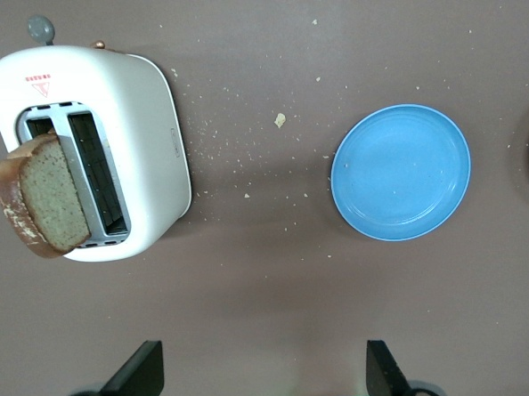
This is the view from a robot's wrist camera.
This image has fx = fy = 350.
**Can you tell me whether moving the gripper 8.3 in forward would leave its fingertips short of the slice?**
No

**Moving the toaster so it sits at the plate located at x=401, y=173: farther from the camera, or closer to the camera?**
Farther

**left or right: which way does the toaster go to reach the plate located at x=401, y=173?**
Right

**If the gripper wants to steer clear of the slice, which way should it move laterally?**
Right

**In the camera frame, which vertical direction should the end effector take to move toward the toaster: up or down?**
Up

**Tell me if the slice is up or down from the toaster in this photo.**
Down

